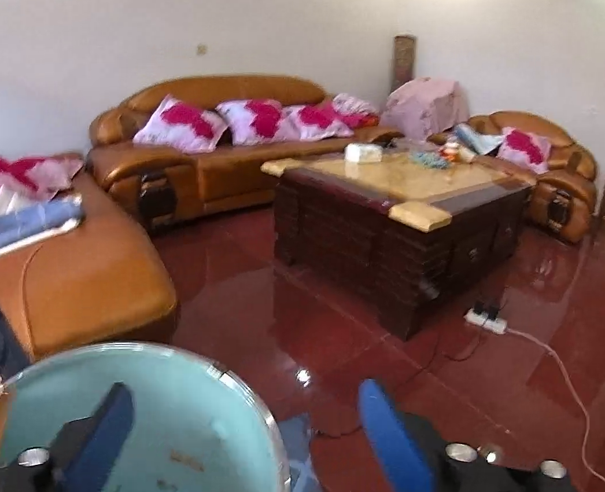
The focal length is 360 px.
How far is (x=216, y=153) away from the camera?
6.495 ft

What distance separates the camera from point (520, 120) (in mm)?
2747

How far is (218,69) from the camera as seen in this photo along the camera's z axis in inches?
104.30

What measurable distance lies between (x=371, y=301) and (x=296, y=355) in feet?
1.11

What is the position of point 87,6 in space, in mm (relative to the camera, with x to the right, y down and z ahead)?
(-1409, -1813, 1797)

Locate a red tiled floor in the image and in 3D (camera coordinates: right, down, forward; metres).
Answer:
[451, 363], at (0.504, 0.364, 1.065)

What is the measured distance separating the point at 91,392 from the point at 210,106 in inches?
95.38

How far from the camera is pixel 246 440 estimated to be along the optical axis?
7.87 inches

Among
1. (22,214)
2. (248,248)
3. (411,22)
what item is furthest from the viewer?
(411,22)

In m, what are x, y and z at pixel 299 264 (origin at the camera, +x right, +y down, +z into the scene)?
(-0.012, 0.081, 1.601)

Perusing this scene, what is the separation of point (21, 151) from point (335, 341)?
2.34 metres

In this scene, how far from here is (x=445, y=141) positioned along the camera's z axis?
9.058 feet

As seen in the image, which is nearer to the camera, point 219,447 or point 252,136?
point 219,447

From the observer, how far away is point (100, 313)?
2.264 ft

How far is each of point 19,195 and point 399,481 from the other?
4.955ft

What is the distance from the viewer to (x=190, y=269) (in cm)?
153.5

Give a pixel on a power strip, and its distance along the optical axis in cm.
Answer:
[489, 322], 122.1 cm

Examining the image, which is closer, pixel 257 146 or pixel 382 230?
pixel 382 230

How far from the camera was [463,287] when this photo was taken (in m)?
1.34
